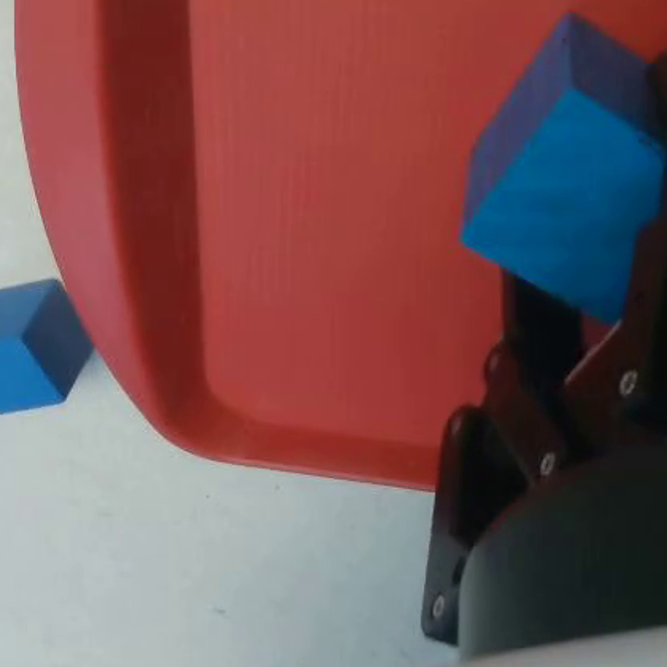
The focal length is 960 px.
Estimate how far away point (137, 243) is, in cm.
28.1
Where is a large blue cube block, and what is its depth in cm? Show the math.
Location: (26, 340)
Endpoints: (13, 288), (36, 405)
Apparent size = sqrt((36 - 13)**2 + (405 - 288)**2) = 119 px
Physical size ~ 4.0 cm
Depth = focal length * physical size / apparent size = 960 * 4.0 / 119 = 32.3 cm
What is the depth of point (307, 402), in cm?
34.4
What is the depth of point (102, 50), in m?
0.243
